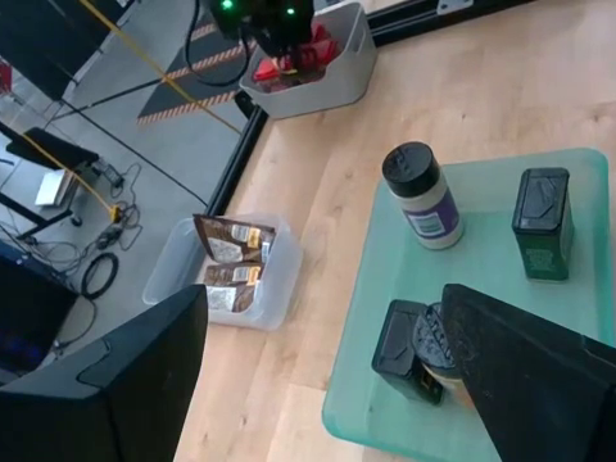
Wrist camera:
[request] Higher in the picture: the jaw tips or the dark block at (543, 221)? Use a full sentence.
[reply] The dark block at (543, 221) is higher in the picture.
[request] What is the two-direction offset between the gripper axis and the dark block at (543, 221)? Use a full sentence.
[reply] Move the gripper 17.5 cm to the right and 3.6 cm down.
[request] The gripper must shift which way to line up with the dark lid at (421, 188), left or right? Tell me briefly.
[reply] Easy: right.
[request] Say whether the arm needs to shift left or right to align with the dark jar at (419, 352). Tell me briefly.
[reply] It's right for the dark jar at (419, 352).
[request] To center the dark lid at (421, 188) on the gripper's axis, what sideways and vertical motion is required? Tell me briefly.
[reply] You'd move 10.4 cm to the right and 2.6 cm down.
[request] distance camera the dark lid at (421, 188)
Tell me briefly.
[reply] 34.6 cm, roughly.
